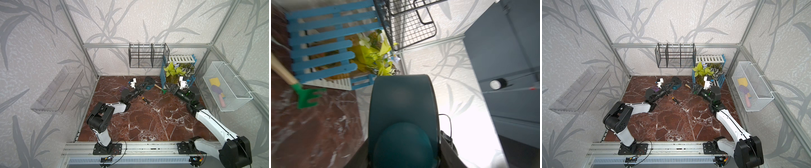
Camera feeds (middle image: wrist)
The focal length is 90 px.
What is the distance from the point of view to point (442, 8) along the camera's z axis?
0.49 m

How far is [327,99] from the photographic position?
37.1 cm

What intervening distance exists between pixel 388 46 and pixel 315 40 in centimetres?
21.3

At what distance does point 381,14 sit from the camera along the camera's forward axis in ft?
0.97

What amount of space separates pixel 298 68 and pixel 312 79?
0.05 metres

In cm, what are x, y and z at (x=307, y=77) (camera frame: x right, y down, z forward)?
(-27.5, -1.6, 26.6)

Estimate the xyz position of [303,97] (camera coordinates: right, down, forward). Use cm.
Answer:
(-29.1, 3.8, 27.0)

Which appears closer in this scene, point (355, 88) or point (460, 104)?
point (355, 88)

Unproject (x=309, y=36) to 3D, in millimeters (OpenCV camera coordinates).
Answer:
(-282, -130, 279)

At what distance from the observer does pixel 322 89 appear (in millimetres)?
332

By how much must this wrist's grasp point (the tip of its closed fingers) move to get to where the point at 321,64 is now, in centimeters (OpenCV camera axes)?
(-24.3, -10.3, 17.8)

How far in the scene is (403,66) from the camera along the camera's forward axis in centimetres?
74.2

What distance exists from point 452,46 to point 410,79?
0.89 metres

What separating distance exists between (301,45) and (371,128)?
38.6 cm

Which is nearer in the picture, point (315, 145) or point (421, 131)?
point (421, 131)

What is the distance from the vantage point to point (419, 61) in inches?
30.72

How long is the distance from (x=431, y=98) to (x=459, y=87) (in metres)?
0.82

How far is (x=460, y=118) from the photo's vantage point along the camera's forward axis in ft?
2.41

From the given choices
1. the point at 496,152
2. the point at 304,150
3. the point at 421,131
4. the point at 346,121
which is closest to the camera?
the point at 421,131

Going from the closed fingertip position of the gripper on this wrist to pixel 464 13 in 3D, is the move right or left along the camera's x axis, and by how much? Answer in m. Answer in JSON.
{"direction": "right", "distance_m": 0.360}

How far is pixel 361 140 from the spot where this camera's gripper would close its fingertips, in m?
0.59

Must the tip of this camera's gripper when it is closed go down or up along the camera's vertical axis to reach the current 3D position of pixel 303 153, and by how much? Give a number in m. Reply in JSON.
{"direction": "down", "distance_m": 0.117}

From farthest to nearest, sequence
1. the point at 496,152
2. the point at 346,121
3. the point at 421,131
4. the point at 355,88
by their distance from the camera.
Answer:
the point at 496,152 → the point at 355,88 → the point at 346,121 → the point at 421,131

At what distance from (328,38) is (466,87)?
0.90 metres

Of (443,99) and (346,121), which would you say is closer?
(346,121)

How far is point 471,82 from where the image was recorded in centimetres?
78.2

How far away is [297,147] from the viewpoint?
0.23 m
